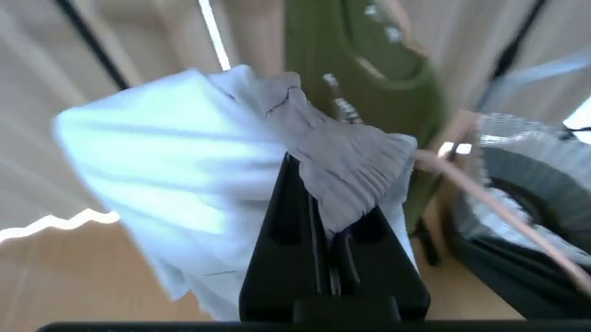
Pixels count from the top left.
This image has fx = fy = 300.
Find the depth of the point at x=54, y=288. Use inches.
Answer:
47 inches
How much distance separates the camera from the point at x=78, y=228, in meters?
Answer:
1.32 meters
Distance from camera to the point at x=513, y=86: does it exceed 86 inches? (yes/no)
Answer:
No
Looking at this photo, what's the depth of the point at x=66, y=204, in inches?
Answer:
45 inches
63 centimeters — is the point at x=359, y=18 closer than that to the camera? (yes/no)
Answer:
Yes
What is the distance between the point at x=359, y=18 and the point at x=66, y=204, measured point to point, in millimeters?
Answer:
1280 millimeters
